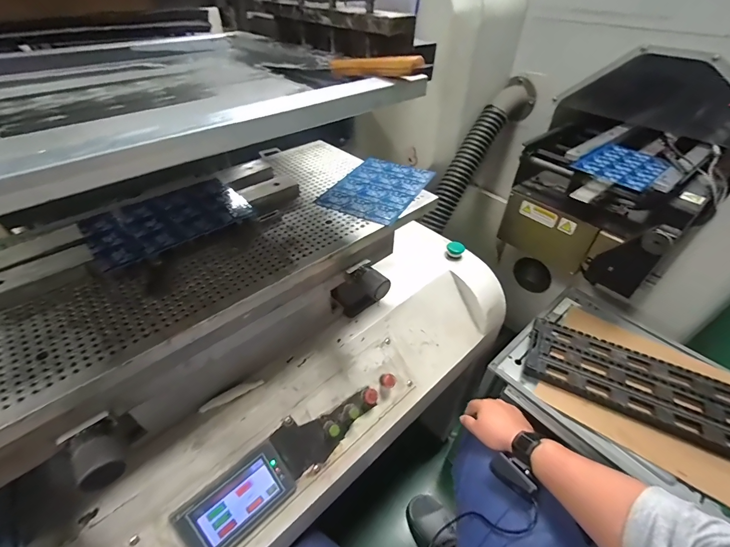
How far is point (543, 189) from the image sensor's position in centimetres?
94.9

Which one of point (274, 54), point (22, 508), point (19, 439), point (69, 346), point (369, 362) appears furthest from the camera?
point (369, 362)

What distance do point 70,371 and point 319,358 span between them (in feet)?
1.028

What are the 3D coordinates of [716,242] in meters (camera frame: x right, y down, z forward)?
(0.847, -0.073, 0.813)

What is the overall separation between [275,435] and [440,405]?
0.793 meters

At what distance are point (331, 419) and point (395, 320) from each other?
0.199 m

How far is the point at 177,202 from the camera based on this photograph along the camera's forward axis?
486mm

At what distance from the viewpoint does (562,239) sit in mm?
901

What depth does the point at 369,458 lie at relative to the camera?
1090 mm

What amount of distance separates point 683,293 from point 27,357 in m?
1.332

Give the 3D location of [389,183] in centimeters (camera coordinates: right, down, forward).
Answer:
(4.2, -15.3, 57.5)

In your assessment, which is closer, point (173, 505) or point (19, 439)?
point (19, 439)

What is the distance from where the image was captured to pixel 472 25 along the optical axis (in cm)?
83.5

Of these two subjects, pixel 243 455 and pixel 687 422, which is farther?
pixel 687 422

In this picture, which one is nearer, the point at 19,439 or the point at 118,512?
the point at 19,439

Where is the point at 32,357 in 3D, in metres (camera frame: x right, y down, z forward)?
(-0.312, 0.079, 0.318)

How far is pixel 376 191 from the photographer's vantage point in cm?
55.6

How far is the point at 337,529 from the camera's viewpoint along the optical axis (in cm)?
96.2

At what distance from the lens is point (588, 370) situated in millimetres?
729

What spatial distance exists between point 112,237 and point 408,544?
1.139 m

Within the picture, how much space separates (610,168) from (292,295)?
700 mm

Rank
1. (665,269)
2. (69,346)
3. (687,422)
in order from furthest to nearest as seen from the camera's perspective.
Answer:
(665,269), (687,422), (69,346)

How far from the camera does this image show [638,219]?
818mm
